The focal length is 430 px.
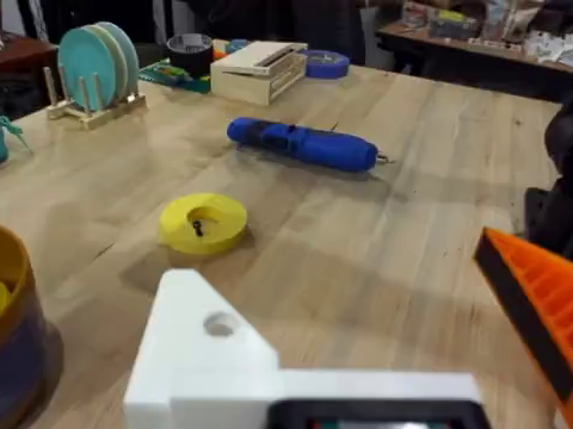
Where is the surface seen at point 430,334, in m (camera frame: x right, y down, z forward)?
(0.118, 0.099, 0.359)

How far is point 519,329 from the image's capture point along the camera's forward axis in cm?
16.8

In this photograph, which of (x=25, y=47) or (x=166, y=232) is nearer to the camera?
(x=166, y=232)

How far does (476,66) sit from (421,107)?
118.5 centimetres

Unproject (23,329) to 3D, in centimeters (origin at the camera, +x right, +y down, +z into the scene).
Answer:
(-15.4, 6.7, 24.9)

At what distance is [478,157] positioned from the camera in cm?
62.2

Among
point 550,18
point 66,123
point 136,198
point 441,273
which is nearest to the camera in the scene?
point 441,273

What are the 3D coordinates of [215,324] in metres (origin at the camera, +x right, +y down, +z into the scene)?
(-0.022, 0.034, 0.131)

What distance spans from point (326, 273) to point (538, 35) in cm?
167.5

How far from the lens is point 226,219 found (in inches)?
17.54

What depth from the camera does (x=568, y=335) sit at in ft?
0.485

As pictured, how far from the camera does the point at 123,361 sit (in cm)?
31.9

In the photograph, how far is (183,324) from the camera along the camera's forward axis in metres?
0.126

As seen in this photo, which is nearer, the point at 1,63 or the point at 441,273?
the point at 441,273

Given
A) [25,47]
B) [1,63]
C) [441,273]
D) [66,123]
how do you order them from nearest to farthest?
[441,273] → [66,123] → [1,63] → [25,47]

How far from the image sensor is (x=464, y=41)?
5.671 feet

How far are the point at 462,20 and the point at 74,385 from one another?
187.4cm

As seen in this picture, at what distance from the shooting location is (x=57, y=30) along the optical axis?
2.406 meters

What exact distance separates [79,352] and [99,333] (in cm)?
2.1

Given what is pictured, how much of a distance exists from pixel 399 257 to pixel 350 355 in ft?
0.439

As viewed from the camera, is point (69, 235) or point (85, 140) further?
point (85, 140)

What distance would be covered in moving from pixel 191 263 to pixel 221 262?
0.028m

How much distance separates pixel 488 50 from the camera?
5.429ft
